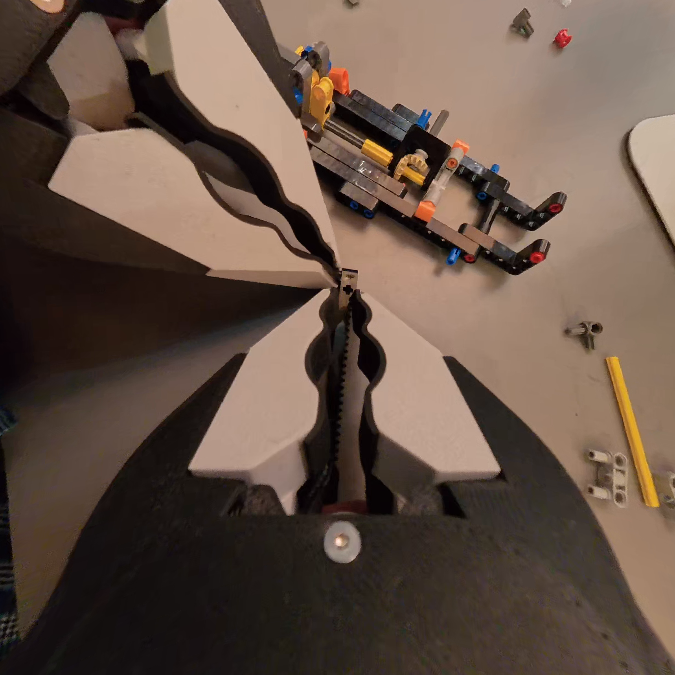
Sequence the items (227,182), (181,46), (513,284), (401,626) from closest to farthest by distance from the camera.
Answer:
(401,626), (181,46), (227,182), (513,284)

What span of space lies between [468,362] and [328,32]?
0.211m

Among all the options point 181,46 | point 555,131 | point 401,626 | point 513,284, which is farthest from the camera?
point 555,131

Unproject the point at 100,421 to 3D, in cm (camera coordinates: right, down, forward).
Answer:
(-9.6, 3.4, 13.3)

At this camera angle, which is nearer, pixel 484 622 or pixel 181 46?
pixel 484 622

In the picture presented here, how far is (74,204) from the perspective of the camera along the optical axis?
74 millimetres

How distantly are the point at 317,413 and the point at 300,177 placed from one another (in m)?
0.083

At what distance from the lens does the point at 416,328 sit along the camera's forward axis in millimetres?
158

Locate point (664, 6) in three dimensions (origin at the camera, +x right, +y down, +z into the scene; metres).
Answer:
(0.256, -0.259, 0.228)

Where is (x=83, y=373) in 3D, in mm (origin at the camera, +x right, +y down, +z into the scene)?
(-105, 14, 136)

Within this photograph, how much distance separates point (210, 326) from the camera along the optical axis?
0.477 ft

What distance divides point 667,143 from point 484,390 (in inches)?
10.09

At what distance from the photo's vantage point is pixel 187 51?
0.078 meters

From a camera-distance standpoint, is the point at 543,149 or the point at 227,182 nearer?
the point at 227,182

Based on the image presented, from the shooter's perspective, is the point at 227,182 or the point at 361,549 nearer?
the point at 361,549

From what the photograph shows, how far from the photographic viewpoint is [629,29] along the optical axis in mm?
218

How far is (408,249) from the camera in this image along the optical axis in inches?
6.49

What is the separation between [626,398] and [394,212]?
15.1cm

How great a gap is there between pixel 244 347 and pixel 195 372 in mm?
23

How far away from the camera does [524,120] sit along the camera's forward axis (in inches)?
7.50

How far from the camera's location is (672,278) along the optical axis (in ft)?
0.597

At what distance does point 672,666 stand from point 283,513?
57mm

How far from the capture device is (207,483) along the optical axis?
0.207ft
